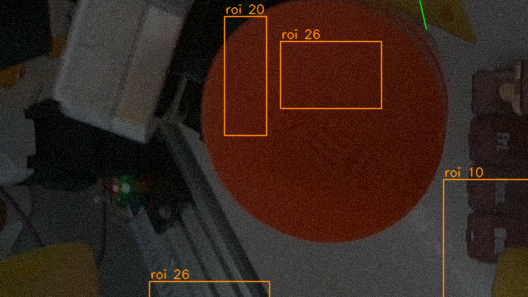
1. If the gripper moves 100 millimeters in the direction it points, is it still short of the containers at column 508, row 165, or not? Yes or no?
yes
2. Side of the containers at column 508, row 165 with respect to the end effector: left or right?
I'm going with right.
